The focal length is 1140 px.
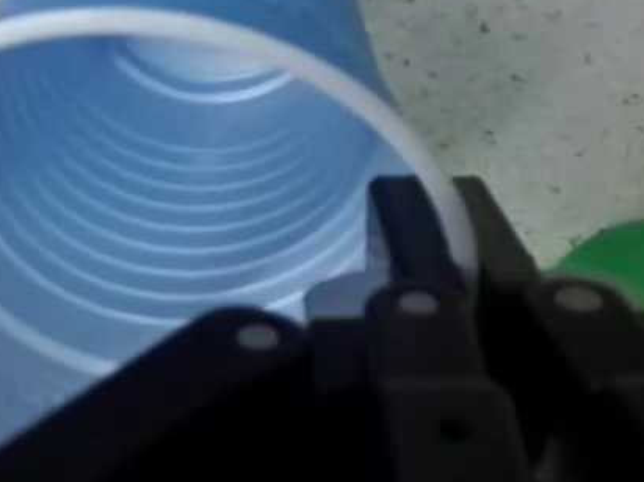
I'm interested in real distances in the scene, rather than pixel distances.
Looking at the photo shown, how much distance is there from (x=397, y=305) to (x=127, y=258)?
9.6cm

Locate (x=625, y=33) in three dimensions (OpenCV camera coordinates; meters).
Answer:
(0.066, -0.046, 0.254)

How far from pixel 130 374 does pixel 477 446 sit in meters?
0.035

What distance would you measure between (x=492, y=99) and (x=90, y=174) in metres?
0.098

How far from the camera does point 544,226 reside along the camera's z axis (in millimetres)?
286

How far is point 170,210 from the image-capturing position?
219mm

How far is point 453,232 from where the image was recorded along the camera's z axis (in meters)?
0.147

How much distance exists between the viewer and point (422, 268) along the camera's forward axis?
13.6cm

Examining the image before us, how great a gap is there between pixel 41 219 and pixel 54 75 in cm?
3.0

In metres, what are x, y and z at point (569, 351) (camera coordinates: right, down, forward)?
(0.025, 0.011, 0.120)

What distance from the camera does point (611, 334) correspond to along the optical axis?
0.405 ft

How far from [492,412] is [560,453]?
0.084ft

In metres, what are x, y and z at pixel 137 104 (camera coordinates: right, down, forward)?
(-0.038, -0.028, 0.233)

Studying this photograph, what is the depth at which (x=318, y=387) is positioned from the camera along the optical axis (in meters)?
0.122

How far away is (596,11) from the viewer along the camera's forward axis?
25.0 centimetres

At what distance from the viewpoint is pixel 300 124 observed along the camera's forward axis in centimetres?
23.3

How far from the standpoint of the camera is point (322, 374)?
123 millimetres

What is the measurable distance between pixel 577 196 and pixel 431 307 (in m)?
0.165
